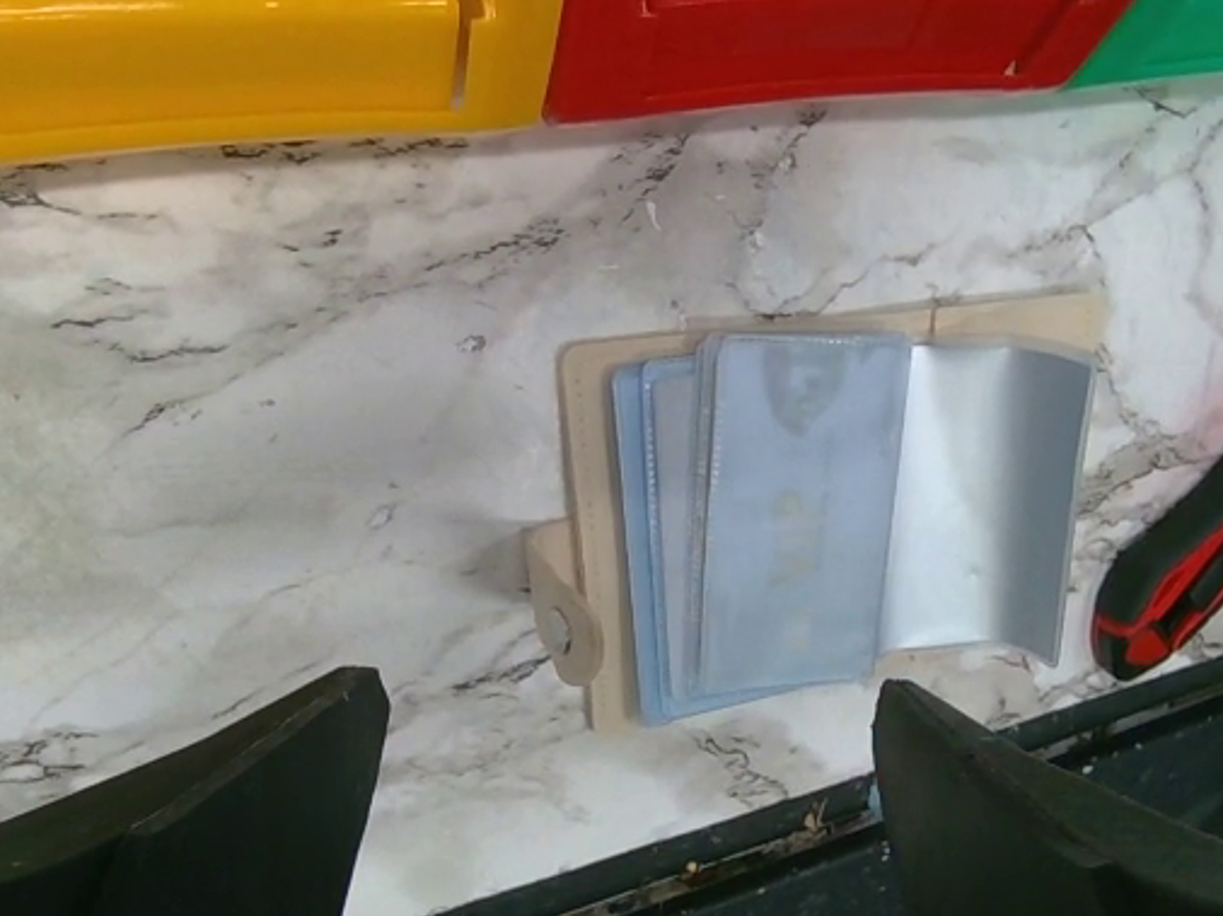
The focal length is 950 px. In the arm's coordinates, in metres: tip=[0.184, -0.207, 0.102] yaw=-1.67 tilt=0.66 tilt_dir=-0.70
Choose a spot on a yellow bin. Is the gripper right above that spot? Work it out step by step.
Yellow bin: pixel (10, 76)
Spot straight below the gripper: (481, 546)
Gap right in the image ~ -0.071 m
Gap up in the image ~ 0.091 m
Image right, in the arm's axes = (cos(yaw), sin(yaw)) = (cos(-1.67), sin(-1.67)) = (-0.099, -0.995)
Image up, in the arm's axes = (-sin(yaw), cos(yaw)) = (0.995, -0.099)
Move = gap right * image right + gap up * image up = -0.071 * (-0.099, -0.995) + 0.091 * (0.995, -0.099) = (0.098, 0.062) m
Target = tip + move = (0.184, -0.207) + (0.098, 0.062) = (0.282, -0.145) m
Length of the move = sqrt(0.098**2 + 0.062**2) = 0.116 m
Lined up (within 0.02 m)? 0.116 >= 0.02, so no
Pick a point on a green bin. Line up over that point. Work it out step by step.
Green bin: pixel (1171, 35)
Spot straight below the gripper: (481, 546)
Gap right in the image ~ 0.151 m
Gap up in the image ~ 0.112 m
Image right, in the arm's axes = (cos(yaw), sin(yaw)) = (cos(-1.67), sin(-1.67)) = (-0.099, -0.995)
Image up, in the arm's axes = (-sin(yaw), cos(yaw)) = (0.995, -0.099)
Move = gap right * image right + gap up * image up = 0.151 * (-0.099, -0.995) + 0.112 * (0.995, -0.099) = (0.096, -0.161) m
Target = tip + move = (0.184, -0.207) + (0.096, -0.161) = (0.280, -0.368) m
Length of the move = sqrt(0.096**2 + (-0.161)**2) = 0.187 m
Lined up before moving (within 0.02 m)? 0.187 >= 0.02, so no
